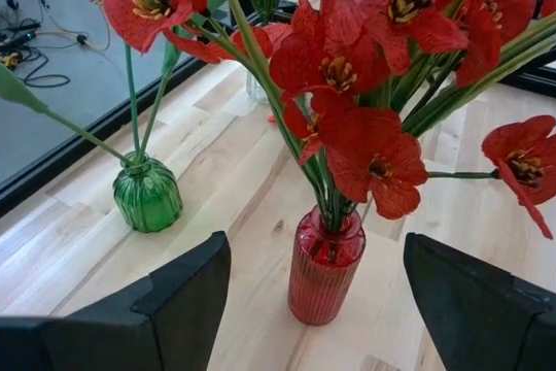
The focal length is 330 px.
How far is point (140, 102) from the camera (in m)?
0.497
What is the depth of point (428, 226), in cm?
38.9
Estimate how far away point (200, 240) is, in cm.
36.0
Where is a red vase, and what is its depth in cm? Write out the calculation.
Position in the image: (326, 270)
Edges: (292, 262), (355, 270)
Apparent size = sqrt((355 - 292)^2 + (270 - 262)^2) = 64 px
Physical size ≈ 4.9 cm
Distance = focal length * physical size / apparent size = 330 * 4.9 / 64 = 25.3 cm
